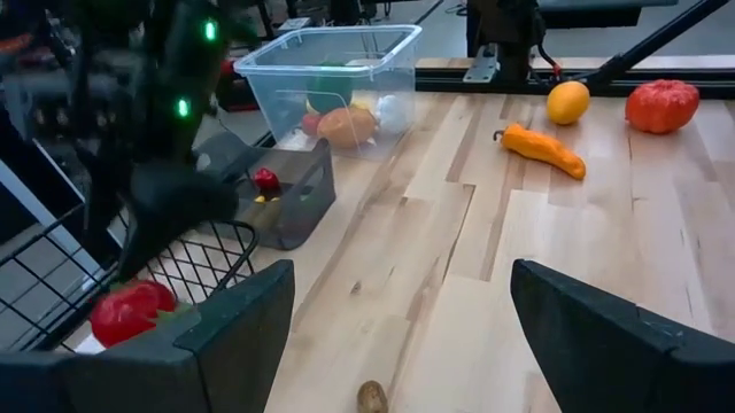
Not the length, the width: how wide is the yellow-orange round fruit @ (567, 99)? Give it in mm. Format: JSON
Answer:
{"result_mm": 57}
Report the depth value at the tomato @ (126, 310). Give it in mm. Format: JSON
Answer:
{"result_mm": 329}
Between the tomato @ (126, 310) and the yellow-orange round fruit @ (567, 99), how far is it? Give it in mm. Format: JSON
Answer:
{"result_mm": 602}
